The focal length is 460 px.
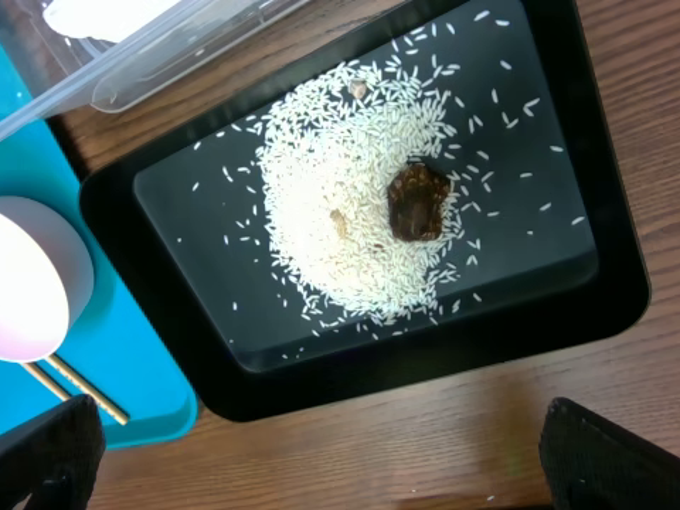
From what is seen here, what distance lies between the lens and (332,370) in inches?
12.42

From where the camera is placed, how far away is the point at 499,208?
260 mm

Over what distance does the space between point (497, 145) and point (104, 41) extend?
22.3 centimetres

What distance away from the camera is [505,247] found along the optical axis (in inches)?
10.56

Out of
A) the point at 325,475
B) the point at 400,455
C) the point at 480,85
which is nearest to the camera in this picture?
the point at 480,85

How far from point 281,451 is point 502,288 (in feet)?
0.734

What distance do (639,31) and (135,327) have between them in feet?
1.176

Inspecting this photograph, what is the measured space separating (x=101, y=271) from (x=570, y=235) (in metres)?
0.311

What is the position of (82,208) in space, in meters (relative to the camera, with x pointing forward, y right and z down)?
(0.260, -0.150, -0.027)

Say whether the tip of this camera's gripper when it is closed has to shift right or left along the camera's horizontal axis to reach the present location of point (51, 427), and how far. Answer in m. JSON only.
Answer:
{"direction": "left", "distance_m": 0.045}

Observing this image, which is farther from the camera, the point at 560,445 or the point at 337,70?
the point at 337,70

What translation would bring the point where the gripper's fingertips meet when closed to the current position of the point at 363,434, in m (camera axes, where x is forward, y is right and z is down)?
(0.256, 0.022, 0.102)

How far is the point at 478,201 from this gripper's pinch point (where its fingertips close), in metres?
0.195

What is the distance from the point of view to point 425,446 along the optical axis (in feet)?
1.131

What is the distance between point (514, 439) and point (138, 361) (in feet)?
0.946

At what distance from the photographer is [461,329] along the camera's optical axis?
0.956 ft

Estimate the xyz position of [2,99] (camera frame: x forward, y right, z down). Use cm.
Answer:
(28.4, -21.8, -10.0)

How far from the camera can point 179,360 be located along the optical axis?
0.303 m

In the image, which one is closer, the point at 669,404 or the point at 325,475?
the point at 669,404

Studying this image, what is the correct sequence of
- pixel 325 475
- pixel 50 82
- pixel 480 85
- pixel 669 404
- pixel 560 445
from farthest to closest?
1. pixel 325 475
2. pixel 669 404
3. pixel 50 82
4. pixel 480 85
5. pixel 560 445

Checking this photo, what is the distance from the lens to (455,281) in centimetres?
28.3

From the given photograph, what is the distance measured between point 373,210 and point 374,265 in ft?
0.120

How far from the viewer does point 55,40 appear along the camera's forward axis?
25.2cm

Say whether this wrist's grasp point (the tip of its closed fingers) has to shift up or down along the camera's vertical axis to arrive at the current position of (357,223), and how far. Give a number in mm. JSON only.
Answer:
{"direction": "up", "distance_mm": 53}

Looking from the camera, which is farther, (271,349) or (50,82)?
(271,349)

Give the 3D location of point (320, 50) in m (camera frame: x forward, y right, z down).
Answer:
(0.236, -0.010, -0.106)

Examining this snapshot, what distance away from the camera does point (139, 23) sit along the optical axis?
0.781ft
